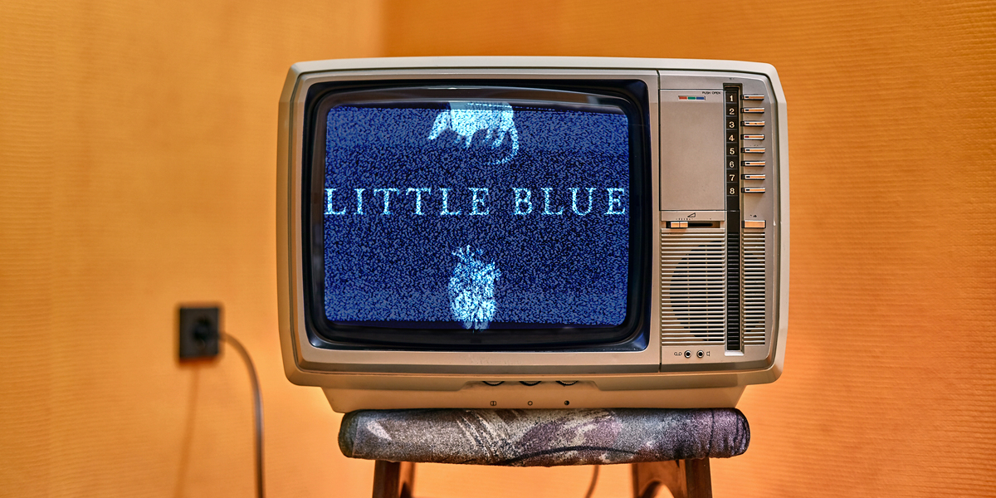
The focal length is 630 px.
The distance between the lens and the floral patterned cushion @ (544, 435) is 58.2 centimetres.
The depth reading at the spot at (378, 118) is 59.4 centimetres.
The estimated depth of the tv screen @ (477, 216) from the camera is 58.7 centimetres.
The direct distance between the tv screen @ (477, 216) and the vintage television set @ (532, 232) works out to 5.4 centimetres.
